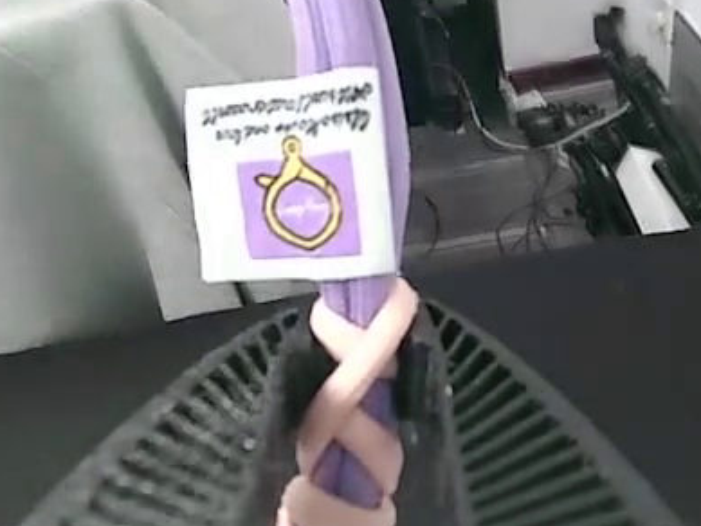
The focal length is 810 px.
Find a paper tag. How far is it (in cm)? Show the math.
Pixel: (287, 154)
Edge pixels: (280, 81), (298, 277)
Size in pixels = √((298 - 280)² + (277 - 81)²) = 197 px
Real size ≈ 3.0 cm
Depth = focal length × real size / size in pixels = 810 × 3.0 / 197 = 12.3 cm
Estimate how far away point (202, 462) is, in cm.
9.6
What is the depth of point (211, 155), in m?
0.127
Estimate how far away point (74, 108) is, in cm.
58.8
